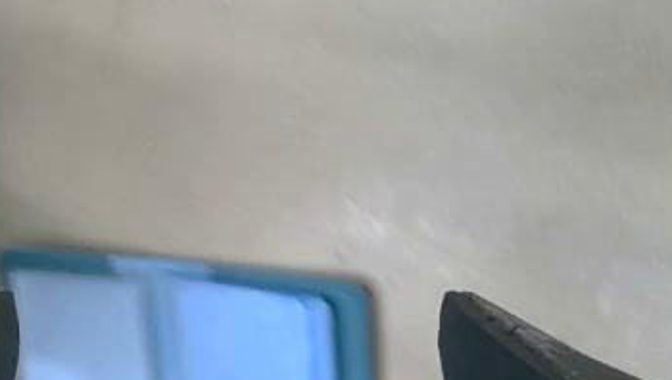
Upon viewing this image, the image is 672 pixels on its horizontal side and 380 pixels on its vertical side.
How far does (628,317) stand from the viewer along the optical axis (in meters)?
0.22

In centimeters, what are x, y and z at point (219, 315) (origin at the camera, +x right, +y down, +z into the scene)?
(-3.9, 4.2, 27.5)

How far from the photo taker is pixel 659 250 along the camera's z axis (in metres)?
0.22

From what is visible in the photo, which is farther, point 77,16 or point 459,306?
point 77,16

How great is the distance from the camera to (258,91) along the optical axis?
0.26 meters

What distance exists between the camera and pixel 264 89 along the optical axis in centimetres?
25.8

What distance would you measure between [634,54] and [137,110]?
0.521 ft

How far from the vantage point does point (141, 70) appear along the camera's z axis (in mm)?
279

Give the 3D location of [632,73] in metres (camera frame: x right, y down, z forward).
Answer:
(0.070, -0.028, 0.210)

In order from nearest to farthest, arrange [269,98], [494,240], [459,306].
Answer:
[459,306]
[494,240]
[269,98]

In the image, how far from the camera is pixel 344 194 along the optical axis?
253 millimetres

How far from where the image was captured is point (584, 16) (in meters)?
0.21

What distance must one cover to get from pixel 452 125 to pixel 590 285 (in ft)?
0.18

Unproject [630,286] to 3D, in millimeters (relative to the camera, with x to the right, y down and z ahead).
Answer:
(74, 24, 222)

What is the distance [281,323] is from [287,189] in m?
0.04

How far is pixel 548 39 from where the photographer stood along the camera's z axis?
0.711 ft

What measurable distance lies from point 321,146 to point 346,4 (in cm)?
4.3

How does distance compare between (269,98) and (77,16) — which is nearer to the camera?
(269,98)

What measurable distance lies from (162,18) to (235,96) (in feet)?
0.12

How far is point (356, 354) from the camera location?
255 millimetres

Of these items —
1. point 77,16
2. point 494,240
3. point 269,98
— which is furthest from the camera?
point 77,16

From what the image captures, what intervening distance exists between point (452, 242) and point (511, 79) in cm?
4.9
